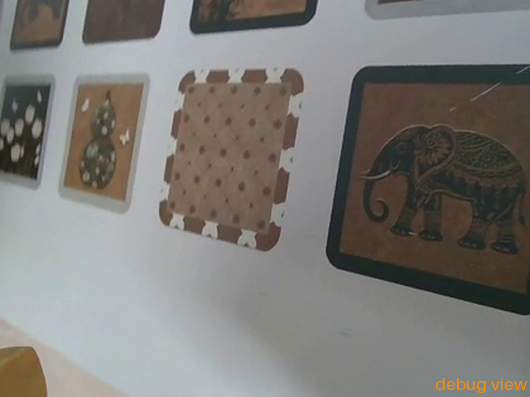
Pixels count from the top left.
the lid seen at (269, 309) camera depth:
11.0 centimetres
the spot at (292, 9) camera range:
11.2 centimetres
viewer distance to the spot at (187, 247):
12.7 centimetres
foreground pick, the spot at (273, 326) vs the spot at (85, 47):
The spot at (273, 326)
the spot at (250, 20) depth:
12.0 centimetres
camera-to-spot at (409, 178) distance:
9.2 centimetres
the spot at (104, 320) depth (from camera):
14.6 centimetres
